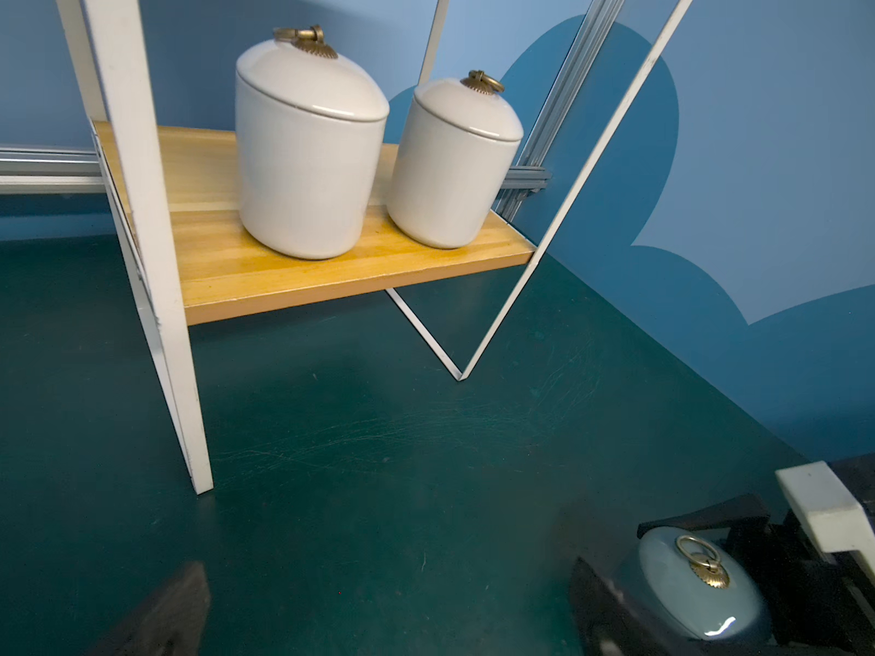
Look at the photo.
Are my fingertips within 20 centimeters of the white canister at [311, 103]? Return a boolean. True
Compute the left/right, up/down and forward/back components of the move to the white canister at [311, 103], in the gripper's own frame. Left by 3.2 centimeters; up by 10.7 centimeters; forward by 12.4 centimeters
